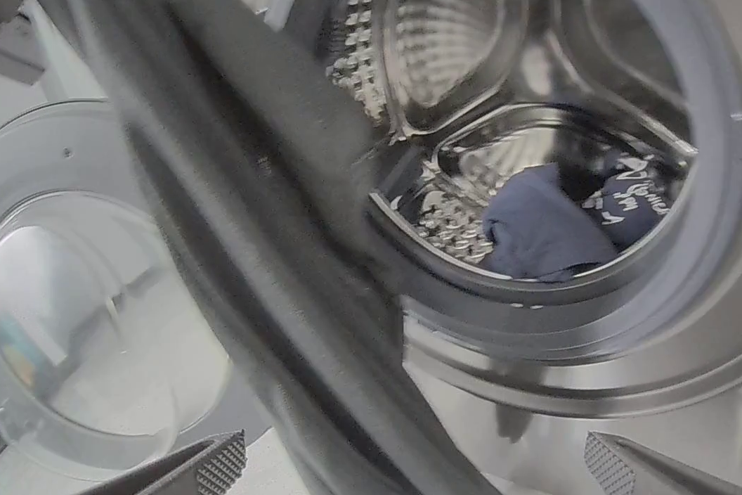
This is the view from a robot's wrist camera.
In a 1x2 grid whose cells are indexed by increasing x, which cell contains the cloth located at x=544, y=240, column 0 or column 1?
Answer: column 1
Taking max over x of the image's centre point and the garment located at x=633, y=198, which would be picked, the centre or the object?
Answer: the object
